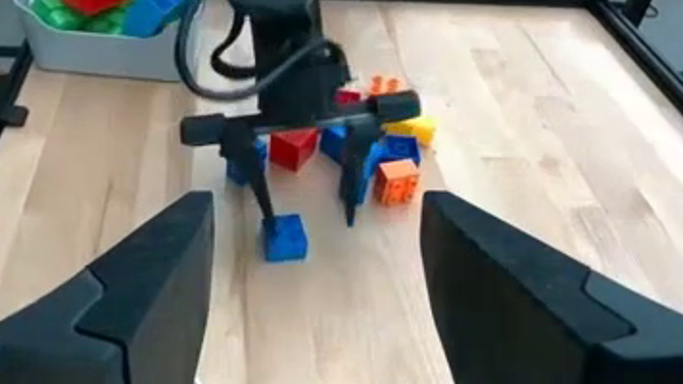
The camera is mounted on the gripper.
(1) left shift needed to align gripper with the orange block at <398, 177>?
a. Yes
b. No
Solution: b
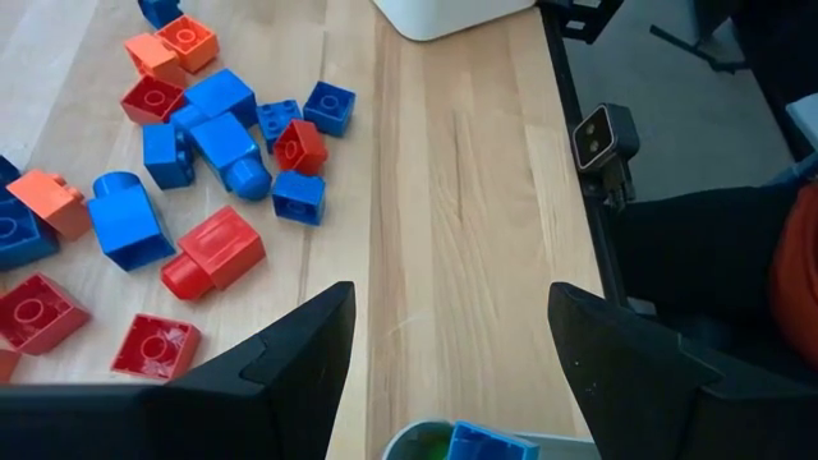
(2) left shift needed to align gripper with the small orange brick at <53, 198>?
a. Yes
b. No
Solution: a
